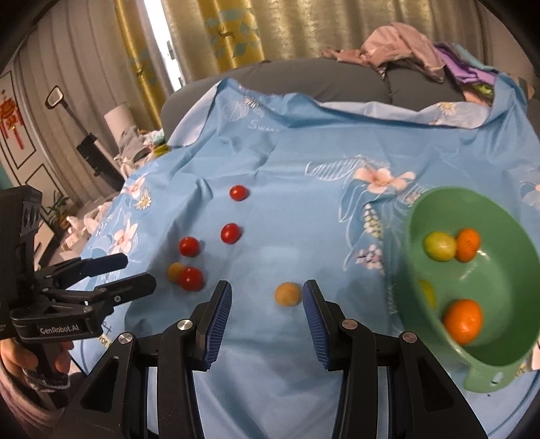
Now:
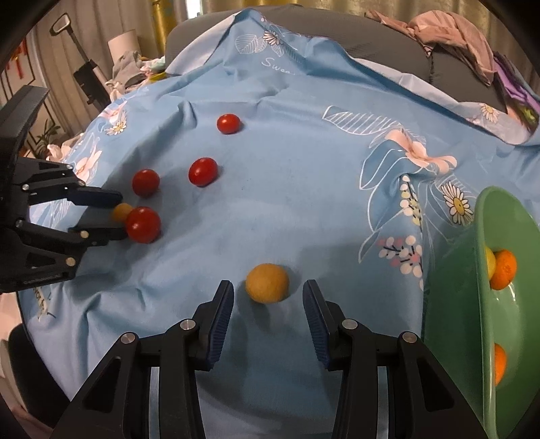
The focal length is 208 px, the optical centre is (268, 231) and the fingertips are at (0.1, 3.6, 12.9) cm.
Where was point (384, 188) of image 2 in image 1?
[356, 216]
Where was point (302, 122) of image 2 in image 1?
[291, 180]
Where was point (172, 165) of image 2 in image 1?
[205, 231]
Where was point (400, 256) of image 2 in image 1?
[366, 259]
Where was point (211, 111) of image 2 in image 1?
[222, 184]
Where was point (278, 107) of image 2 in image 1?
[272, 173]
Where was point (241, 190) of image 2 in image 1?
[259, 241]
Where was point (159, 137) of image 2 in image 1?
[188, 211]
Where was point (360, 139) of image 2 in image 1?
[336, 183]
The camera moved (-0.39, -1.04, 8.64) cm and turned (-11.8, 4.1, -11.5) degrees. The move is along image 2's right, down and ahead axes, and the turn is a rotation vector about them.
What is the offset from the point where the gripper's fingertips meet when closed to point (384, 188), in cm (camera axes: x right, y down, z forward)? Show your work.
Same point in image 1: (356, 216)
Lens distortion: too large to triangulate
Depth ≈ 16.7 cm
Right of the camera ≈ 10.6 cm
Down from the camera ≈ -4.0 cm
Offset = (right, down, depth) − fingertips = (10.6, -4.0, 16.7) − (0.1, 3.6, 12.9) = (10.5, -7.6, 3.8) cm
Is that point where the fingertips would close? no
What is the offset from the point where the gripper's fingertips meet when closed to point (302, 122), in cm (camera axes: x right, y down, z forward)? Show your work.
Same point in image 1: (291, 180)
Lens distortion: too large to triangulate
Depth ≈ 22.0 cm
Right of the camera ≈ 4.0 cm
Down from the camera ≈ -13.0 cm
Offset = (right, down, depth) − fingertips = (4.0, -13.0, 22.0) − (0.1, 3.6, 12.9) = (3.9, -16.6, 9.1) cm
Is that point where the fingertips would close? no
